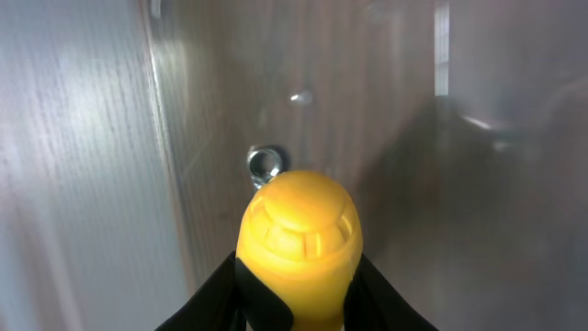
What distance is the surface at (435, 52) from the camera at, in centimeters? Digits only.

17.0

How far is the surface at (435, 52) from the surface at (408, 101), in centimeters? Digits only.

3.1

How much is the distance from the surface at (224, 181) to the surface at (568, 131), in centimeters? Digits only.

21.7

Quick check: how far is the surface at (394, 95) from the surface at (298, 90), in centimeters? Digits only.

5.7

How far away does the surface at (298, 90) sit from the point where this was shot, in centimeters? Digits only.

17.0

In this picture, how far from the camera is the surface at (88, 295), in centimeters? Digits only.

19.0

Please tell me the depth of the surface at (224, 181) as seen from the camera. [centimeters] Digits only.

17.9

